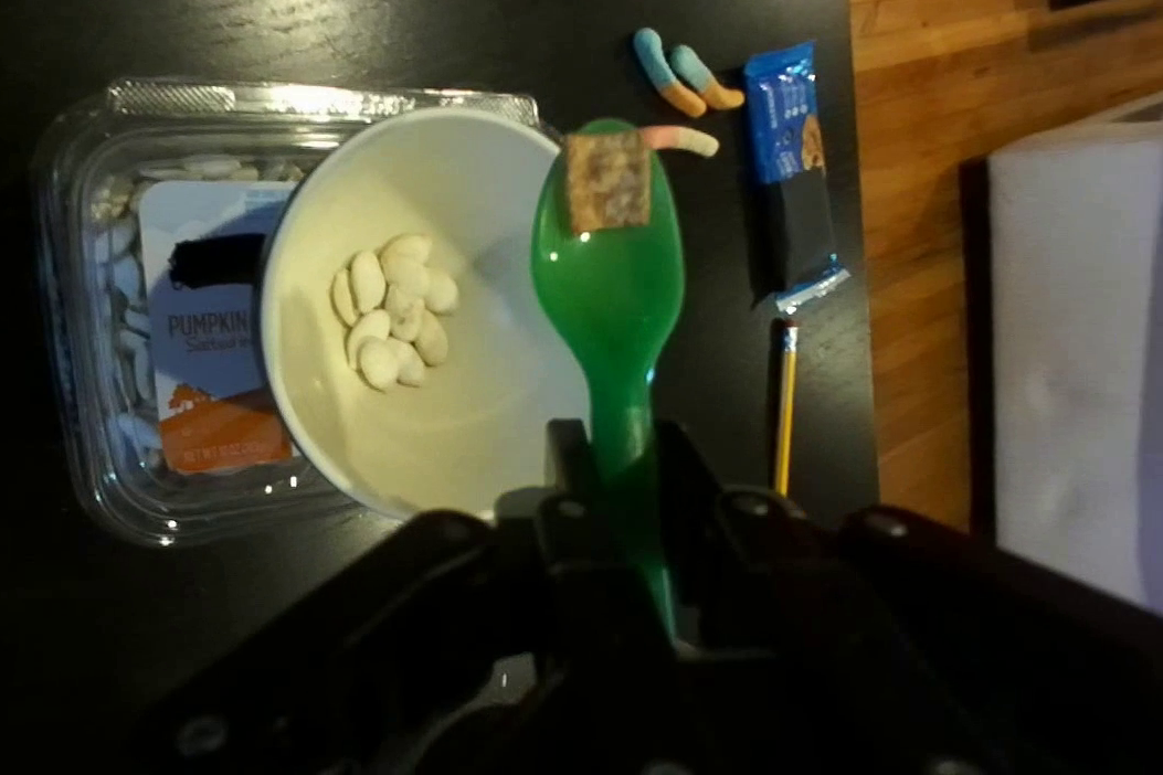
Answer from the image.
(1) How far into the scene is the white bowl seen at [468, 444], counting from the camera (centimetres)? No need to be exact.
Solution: Depth: 27 centimetres.
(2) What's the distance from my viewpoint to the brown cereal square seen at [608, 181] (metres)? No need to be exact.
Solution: About 0.16 metres from the camera.
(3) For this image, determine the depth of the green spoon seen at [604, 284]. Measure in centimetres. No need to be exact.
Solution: Roughly 16 centimetres.
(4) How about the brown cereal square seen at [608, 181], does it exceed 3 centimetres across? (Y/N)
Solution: N
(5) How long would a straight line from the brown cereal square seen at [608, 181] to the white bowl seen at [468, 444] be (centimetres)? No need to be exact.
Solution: Roughly 13 centimetres in a straight line.
